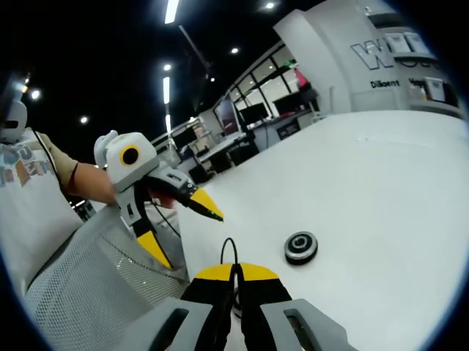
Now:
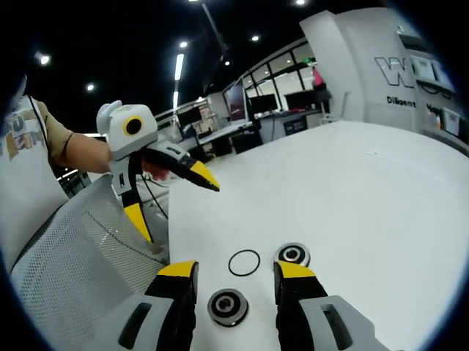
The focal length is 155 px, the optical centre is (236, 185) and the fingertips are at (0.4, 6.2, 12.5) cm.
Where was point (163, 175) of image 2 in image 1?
[169, 203]
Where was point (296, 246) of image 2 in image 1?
[303, 235]
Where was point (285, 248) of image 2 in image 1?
[293, 237]
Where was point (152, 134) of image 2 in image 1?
[150, 162]
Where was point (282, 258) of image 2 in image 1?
[291, 247]
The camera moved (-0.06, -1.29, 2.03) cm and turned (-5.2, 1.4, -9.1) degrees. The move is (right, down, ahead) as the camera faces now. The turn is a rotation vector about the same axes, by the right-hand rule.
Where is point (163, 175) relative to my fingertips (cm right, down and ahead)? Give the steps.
Match in image 1: (169, 203)
Lens distortion: small
Without the rotation = (169, 203) rotated by (5.2, -1.4, 9.1) degrees = (164, 178)
Disparity in y = 178 - 175 = 3 px, too small to triangulate
Depth by eye ≈ 23.3 cm
Right of the camera ≈ -11.8 cm
Down from the camera ≈ -1.5 cm
From the fingertips = (right, down, depth) - fingertips = (-11.8, -1.5, 23.3) - (0.4, 6.2, 12.5) = (-12.2, -7.7, 10.8) cm
Would closing now pinch that exact spot? no
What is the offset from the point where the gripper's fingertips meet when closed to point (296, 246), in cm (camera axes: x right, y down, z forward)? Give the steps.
Match in image 1: (303, 235)
Lens distortion: large, but it mostly cancels out here
Without the rotation = (303, 235) rotated by (5.2, -1.4, 9.1) degrees = (290, 229)
Disparity in y = 229 - 246 = -17 px
Pixels from centre = 229 - 185 = 44 px
Depth = (focal length * move down - pixels from centre * move ahead) / disparity = (155 * (-1.29) - 44 * 2.03) / (-17) = (-199.95 - 89.32) / (-17) = -289.27 / (-17) = 17.0 cm
Right of the camera ≈ 7.4 cm
Down from the camera ≈ 7.6 cm
From the fingertips = (right, down, depth) - fingertips = (7.4, 7.6, 17.0) - (0.4, 6.2, 12.5) = (7.0, 1.4, 4.5) cm
Would closing now pinch that exact spot? no
